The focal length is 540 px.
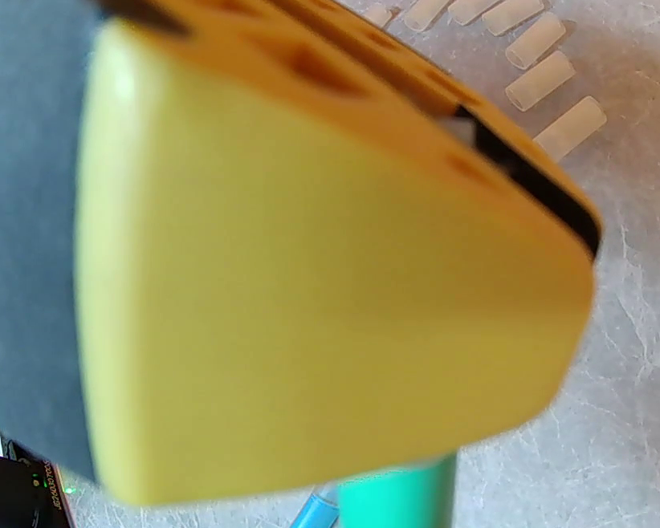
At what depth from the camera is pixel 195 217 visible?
0.092ft

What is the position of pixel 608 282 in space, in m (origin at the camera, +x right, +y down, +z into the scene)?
(0.111, 0.007, 0.196)

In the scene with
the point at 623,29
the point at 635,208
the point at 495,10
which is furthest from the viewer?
the point at 495,10

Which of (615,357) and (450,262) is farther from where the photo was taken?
(615,357)

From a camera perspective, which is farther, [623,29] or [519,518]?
[623,29]

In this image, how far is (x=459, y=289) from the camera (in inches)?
1.33

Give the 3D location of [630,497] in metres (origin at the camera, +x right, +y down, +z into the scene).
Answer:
(0.106, 0.084, 0.157)

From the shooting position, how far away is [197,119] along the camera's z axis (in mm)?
26

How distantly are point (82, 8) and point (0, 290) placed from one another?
0.024m

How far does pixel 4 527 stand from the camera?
29.3 cm

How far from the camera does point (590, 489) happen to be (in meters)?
0.166

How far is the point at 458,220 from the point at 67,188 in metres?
0.024

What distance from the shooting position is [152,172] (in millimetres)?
27

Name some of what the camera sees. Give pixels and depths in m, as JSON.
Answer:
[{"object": "green marker", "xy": [398, 505], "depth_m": 0.057}]

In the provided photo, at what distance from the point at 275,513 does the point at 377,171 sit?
0.238 metres

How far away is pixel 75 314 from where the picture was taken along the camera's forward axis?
0.107 ft

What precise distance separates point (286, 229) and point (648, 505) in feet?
0.620

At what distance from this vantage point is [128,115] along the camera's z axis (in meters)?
0.026
